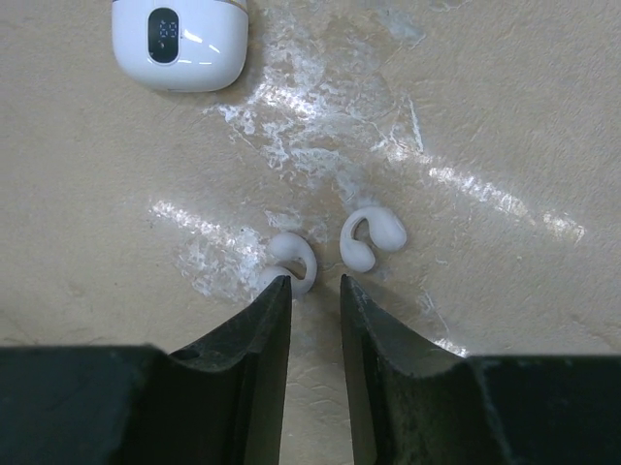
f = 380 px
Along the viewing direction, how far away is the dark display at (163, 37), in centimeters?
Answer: About 13.9 centimeters.
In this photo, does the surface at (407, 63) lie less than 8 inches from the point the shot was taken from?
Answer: yes
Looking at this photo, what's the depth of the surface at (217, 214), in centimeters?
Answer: The surface at (217, 214) sits about 16.9 centimeters away.
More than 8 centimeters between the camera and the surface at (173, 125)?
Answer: yes
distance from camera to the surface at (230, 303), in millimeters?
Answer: 174 millimeters, roughly.
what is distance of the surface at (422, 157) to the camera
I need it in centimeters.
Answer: Roughly 15.2 centimeters from the viewpoint.
